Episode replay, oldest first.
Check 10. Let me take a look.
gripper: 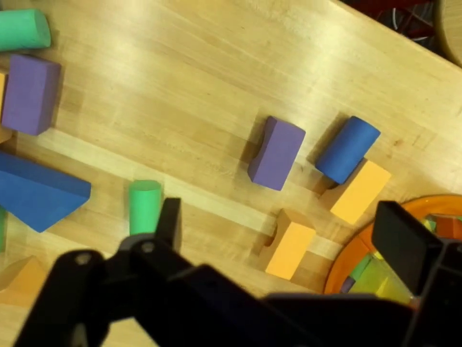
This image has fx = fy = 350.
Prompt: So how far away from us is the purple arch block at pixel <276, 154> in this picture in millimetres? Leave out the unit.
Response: 401

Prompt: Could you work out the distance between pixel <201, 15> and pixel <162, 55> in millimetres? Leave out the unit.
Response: 61

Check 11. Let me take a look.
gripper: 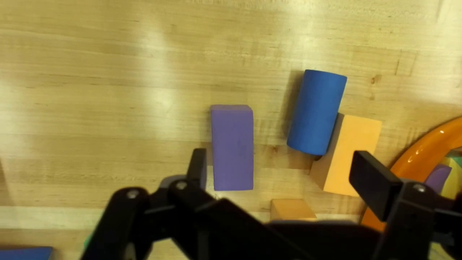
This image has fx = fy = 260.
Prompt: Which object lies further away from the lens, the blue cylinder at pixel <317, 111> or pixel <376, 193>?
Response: blue cylinder at pixel <317, 111>

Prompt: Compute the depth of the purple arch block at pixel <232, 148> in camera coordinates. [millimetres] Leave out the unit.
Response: 236

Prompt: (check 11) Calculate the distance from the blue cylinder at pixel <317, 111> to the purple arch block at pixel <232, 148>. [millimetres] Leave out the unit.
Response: 83

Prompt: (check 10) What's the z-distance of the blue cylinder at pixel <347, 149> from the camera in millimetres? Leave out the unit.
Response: 413

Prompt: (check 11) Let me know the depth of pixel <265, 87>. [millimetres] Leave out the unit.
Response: 265

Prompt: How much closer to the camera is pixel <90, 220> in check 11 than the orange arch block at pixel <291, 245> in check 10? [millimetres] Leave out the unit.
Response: 154

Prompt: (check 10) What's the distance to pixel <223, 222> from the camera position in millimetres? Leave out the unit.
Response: 462

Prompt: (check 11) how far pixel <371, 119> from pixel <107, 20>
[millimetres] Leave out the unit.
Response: 257

